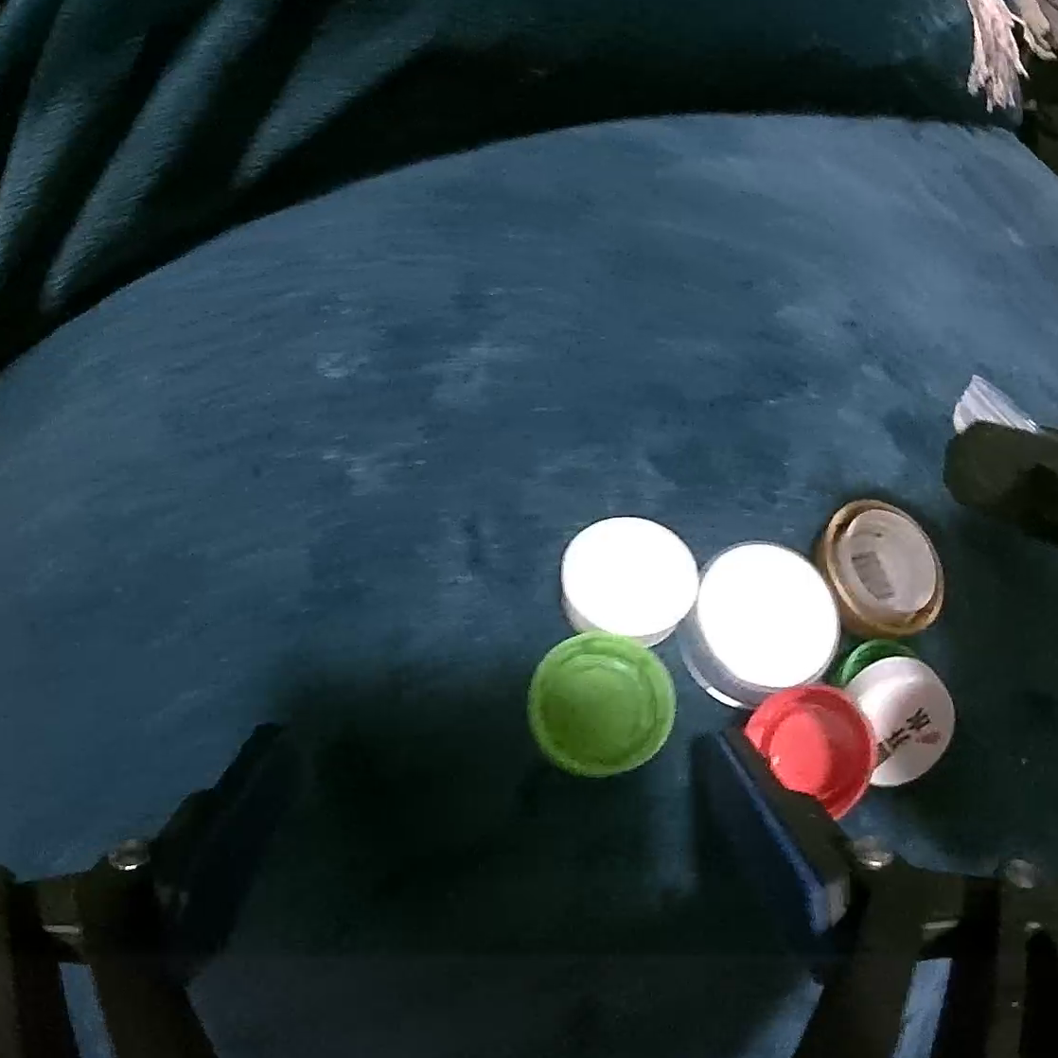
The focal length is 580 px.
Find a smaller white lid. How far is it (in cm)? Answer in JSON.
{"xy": [630, 580], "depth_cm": 12.2}
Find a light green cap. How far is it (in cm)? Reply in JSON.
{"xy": [602, 703], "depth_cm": 11.1}
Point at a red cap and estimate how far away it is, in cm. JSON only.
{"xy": [812, 749], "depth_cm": 10.4}
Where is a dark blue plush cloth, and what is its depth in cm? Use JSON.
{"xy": [413, 403], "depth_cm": 15.6}
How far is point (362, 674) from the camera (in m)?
0.125
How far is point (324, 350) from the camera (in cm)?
16.6
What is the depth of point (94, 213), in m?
0.157
